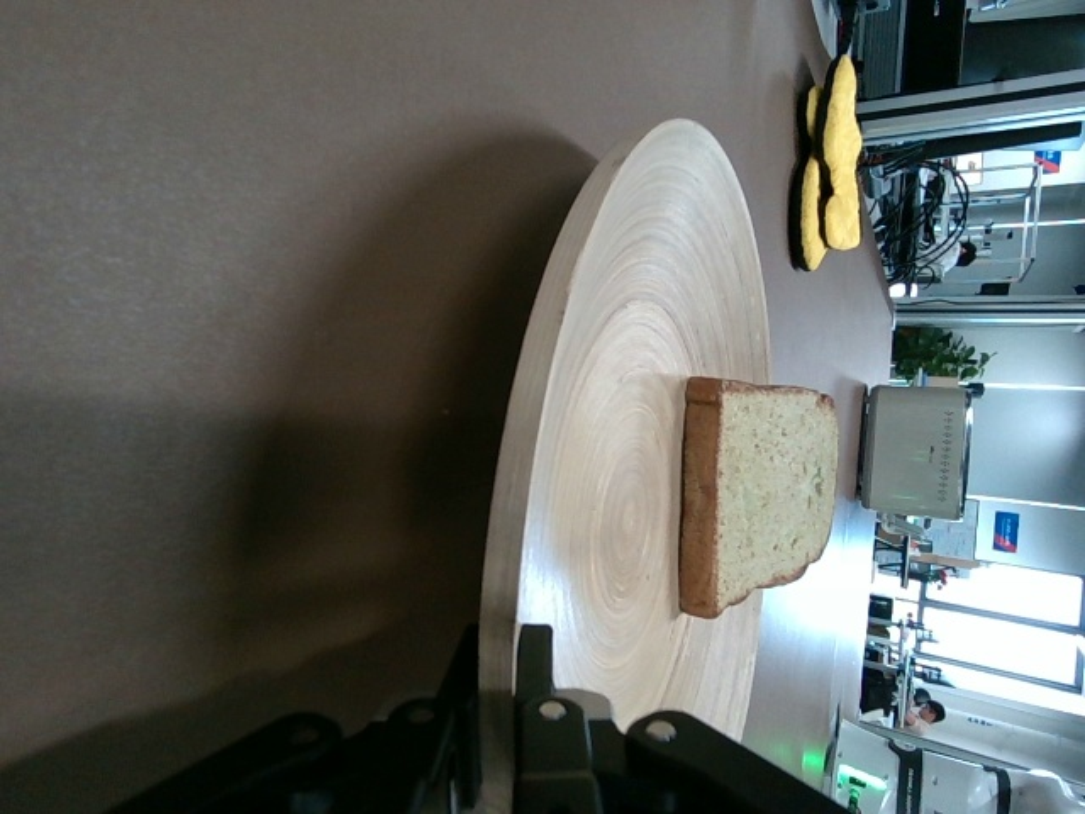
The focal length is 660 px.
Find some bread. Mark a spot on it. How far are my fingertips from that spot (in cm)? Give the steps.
Where the fingertips would meet: pixel (506, 662), depth ~ 16.4 cm
Bread: pixel (763, 492), depth ~ 33.3 cm
Ahead = object depth - fingertip depth = 33.3 - 16.4 = 16.9 cm
Right of the fingertips ~ 12.0 cm
Down from the fingertips ~ -2.3 cm
Straight-line distance = sqrt(ahead**2 + right**2 + down**2) = sqrt(16.9**2 + 12.0**2 + (-2.3)**2) = 20.9 cm
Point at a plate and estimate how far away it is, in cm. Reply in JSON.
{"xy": [645, 340], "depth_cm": 25.2}
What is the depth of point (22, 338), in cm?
9.8
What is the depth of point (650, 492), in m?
0.275
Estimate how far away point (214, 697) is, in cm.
12.9
